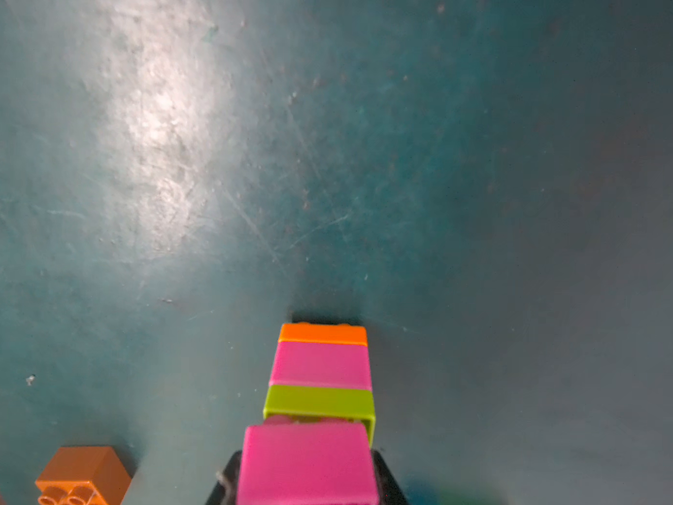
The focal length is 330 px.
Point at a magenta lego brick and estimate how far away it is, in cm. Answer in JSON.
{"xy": [307, 362], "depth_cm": 10.7}
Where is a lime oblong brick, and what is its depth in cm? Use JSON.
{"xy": [307, 403], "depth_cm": 9.3}
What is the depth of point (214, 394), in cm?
15.6
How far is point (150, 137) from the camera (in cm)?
10.3
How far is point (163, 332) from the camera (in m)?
0.140
